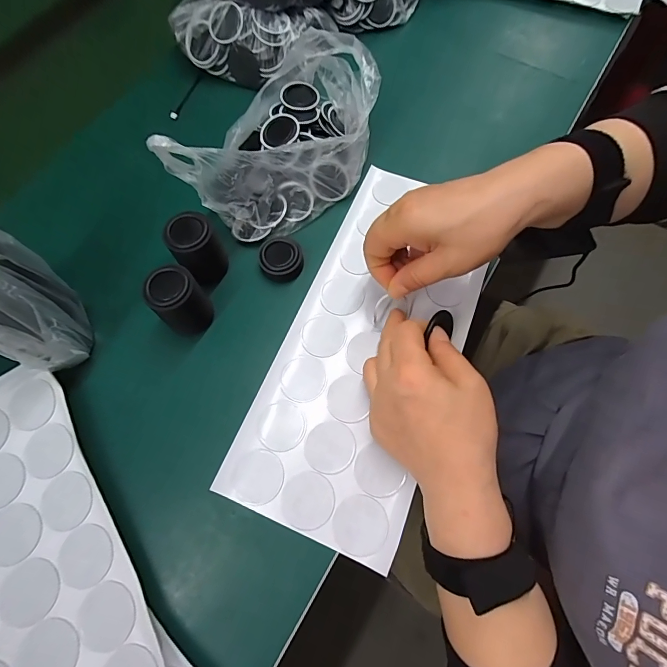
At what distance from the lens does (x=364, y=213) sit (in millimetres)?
372

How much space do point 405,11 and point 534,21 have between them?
15.6 cm

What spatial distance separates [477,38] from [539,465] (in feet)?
1.590

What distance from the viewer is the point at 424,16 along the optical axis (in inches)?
18.58

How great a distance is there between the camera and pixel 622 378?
262 millimetres

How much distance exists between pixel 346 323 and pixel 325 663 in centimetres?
134.6

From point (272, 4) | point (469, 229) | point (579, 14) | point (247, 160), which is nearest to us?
point (469, 229)

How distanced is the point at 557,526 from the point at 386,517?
4.35 inches

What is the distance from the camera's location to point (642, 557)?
0.189 m

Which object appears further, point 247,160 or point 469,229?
point 247,160

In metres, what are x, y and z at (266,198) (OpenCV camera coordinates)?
(-0.061, -0.124, 0.356)

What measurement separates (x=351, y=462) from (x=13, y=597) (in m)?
0.248

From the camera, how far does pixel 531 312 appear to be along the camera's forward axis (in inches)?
19.19

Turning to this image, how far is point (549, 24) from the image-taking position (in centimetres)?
46.6

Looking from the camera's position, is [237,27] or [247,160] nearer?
[247,160]

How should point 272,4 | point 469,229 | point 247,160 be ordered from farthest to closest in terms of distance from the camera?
point 272,4 > point 247,160 > point 469,229

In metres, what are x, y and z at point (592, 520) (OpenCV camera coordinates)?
(0.147, 0.106, 0.221)

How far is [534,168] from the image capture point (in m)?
0.254

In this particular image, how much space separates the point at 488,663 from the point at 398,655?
1.385 meters

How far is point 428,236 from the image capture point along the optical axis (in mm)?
259

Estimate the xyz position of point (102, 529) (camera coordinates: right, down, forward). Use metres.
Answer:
(-0.163, 0.138, 0.275)

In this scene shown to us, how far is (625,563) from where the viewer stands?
194 mm

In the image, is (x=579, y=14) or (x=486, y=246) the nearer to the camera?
(x=486, y=246)
